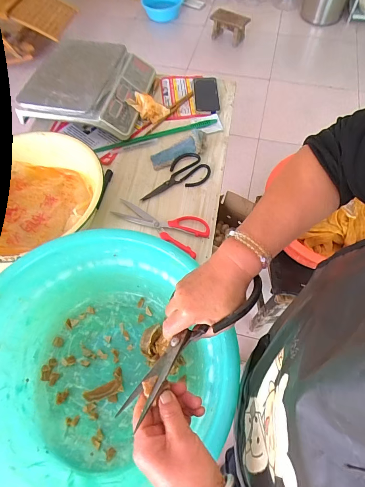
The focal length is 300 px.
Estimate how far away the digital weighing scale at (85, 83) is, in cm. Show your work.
Edge pixels: (20, 90), (150, 89)
Actual size ≈ 38.7 cm
Size in the image = sqrt((150 - 20)^2 + (90 - 89)^2) = 130 px
Depth = focal length * actual size / size in the image = 300 * 38.7 / 130 = 89.3 cm
